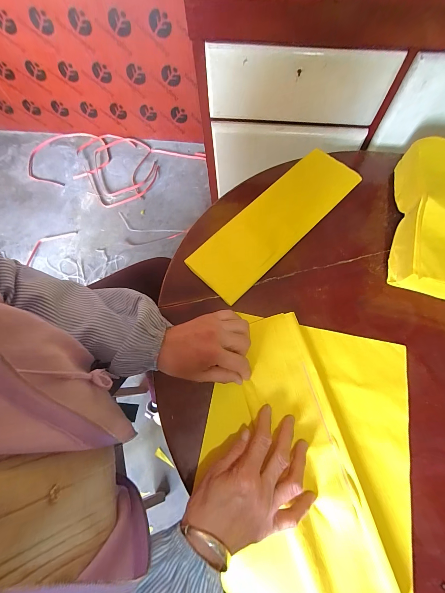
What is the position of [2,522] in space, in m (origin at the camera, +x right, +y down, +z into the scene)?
(-0.138, 0.142, 0.163)

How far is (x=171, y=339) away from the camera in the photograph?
0.341m

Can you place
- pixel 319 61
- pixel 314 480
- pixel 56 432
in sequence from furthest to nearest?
pixel 319 61 → pixel 314 480 → pixel 56 432

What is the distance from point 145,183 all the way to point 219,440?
111.7cm

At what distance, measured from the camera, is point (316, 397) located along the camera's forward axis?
0.363 metres

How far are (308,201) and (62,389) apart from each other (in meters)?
0.466

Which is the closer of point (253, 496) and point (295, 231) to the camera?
point (253, 496)

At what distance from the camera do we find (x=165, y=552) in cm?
25.1

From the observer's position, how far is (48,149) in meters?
1.261

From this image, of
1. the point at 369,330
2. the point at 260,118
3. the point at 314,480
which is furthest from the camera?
the point at 260,118

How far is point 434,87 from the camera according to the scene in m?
0.454

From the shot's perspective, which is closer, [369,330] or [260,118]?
[369,330]

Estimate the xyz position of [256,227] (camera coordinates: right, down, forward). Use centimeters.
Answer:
(5.9, -12.1, 45.6)

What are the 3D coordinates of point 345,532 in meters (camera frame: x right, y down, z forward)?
(0.143, 0.276, 0.304)

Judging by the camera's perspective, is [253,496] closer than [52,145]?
Yes

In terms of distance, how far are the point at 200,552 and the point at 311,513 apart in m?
0.146

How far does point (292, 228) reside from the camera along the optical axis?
46.0 cm

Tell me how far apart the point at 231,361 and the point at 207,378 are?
0.045 metres

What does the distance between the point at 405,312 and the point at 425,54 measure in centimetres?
42.3

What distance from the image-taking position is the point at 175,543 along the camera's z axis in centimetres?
25.6

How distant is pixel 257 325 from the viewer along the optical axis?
1.311 ft

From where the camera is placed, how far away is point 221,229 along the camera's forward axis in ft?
1.506

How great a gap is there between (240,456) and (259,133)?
24.45 inches
